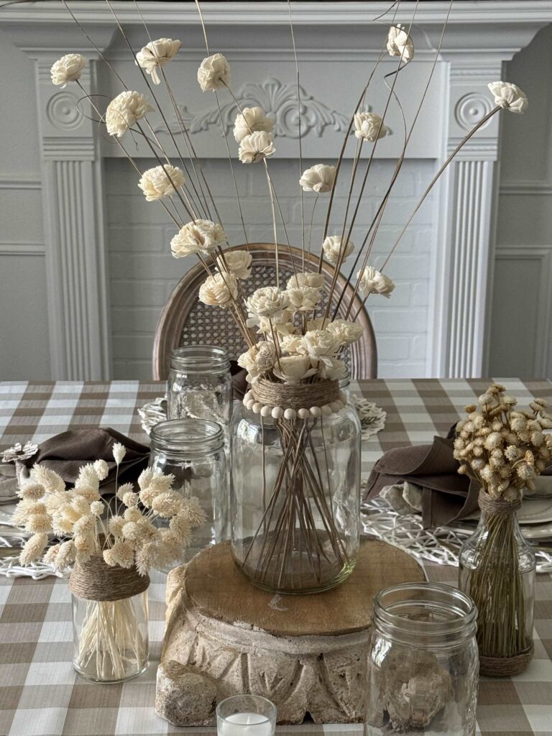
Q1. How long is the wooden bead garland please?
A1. 0.11 metres

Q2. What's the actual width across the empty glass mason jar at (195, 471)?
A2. 0.09 metres

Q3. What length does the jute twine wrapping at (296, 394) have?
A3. 0.10 metres

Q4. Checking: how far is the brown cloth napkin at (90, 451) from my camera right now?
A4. 2.05 metres

